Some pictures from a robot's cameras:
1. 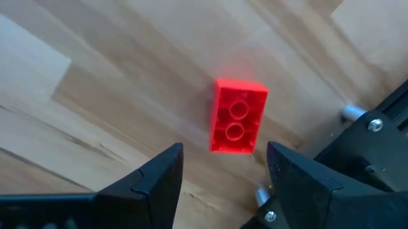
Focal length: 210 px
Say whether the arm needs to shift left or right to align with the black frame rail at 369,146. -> Right.
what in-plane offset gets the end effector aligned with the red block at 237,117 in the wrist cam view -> 0.9 cm right, 0.6 cm up.
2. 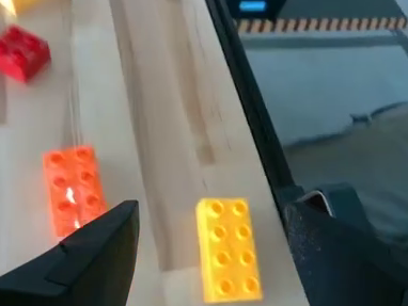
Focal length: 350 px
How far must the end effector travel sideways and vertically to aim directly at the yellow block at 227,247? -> 1.4 cm right, 7.1 cm down.
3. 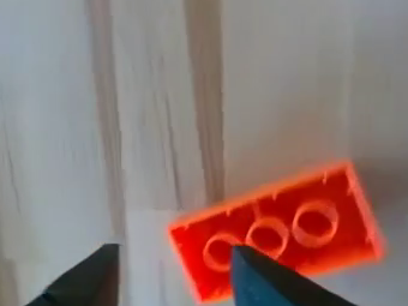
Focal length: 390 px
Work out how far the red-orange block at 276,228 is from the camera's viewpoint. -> 12.6 cm.
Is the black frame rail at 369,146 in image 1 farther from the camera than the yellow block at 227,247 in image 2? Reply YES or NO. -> NO.
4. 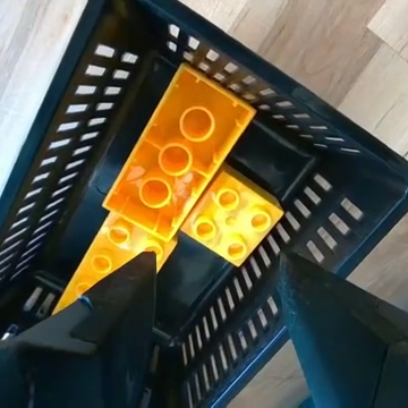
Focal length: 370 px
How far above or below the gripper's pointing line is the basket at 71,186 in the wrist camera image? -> 0.8 cm up.
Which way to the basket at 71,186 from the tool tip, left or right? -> Left.
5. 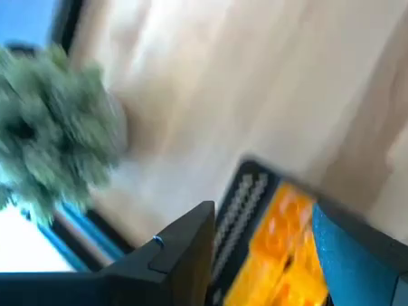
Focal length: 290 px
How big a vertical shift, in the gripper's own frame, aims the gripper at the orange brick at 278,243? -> 8.3 cm down.
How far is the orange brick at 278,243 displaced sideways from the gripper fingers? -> 1.9 cm right.
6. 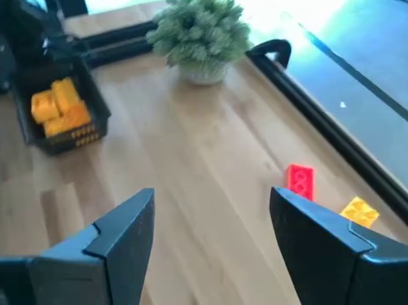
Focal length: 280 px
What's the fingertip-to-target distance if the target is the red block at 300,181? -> 28.9 cm.
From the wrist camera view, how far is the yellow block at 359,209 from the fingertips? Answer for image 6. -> 31.1 cm.
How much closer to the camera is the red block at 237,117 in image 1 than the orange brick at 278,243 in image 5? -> 9.8 cm.
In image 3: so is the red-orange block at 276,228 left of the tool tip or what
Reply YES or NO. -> NO.
